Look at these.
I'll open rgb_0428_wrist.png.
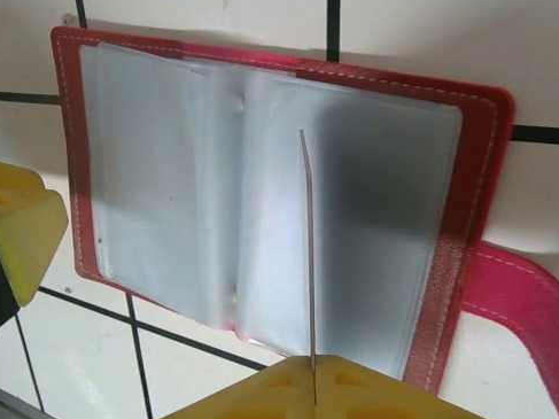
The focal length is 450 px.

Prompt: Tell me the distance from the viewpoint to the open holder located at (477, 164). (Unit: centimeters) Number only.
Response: 11.3

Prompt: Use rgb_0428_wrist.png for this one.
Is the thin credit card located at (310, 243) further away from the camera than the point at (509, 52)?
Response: Yes.

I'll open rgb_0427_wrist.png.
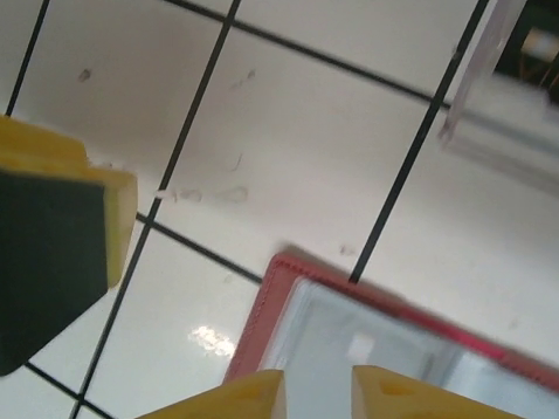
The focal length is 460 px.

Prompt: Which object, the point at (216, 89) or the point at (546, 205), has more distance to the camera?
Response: point at (216, 89)

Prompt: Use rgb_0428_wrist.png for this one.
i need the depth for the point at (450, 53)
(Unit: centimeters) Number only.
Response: 11.0

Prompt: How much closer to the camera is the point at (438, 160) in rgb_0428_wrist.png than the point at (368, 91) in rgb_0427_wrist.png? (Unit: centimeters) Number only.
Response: 7.5

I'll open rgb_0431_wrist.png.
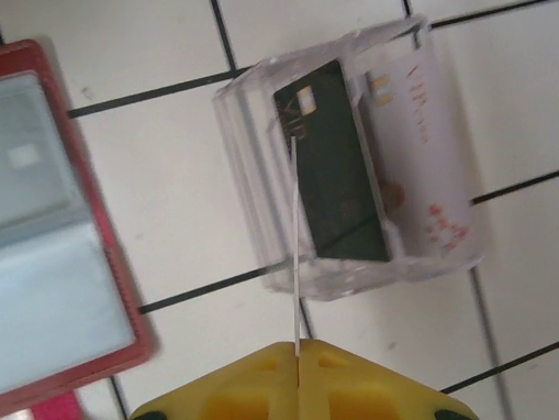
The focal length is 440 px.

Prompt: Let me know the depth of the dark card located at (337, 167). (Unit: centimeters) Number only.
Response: 18.8

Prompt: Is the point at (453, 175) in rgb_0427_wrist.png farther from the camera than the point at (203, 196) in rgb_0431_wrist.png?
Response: No.

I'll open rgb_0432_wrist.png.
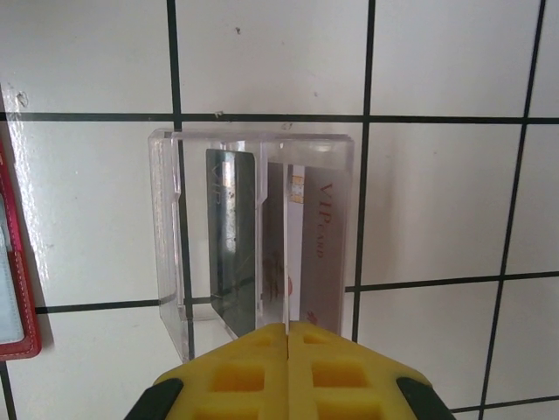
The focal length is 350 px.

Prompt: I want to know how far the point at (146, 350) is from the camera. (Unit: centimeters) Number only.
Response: 19.7

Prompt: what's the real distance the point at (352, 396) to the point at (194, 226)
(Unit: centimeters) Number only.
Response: 14.2

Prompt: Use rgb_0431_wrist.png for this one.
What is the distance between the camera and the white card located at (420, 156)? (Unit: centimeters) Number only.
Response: 17.7

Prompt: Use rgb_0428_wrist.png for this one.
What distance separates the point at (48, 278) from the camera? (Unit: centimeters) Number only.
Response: 24.0

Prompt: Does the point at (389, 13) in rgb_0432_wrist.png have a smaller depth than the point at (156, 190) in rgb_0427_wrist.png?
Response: Yes.

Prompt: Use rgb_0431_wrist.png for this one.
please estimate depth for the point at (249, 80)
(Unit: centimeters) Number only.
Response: 21.6

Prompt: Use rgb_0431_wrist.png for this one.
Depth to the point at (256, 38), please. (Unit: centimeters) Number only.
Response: 21.7

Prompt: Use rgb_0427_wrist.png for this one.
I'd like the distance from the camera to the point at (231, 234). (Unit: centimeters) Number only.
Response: 21.2

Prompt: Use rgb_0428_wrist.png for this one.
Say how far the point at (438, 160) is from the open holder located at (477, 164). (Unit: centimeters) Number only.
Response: 0.9

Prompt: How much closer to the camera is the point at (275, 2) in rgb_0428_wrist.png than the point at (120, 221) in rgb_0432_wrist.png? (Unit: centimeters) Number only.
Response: 5.0

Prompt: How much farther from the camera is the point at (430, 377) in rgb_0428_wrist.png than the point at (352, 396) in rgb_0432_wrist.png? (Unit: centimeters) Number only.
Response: 8.2

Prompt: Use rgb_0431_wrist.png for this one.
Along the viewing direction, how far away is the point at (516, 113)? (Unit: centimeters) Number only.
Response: 24.4

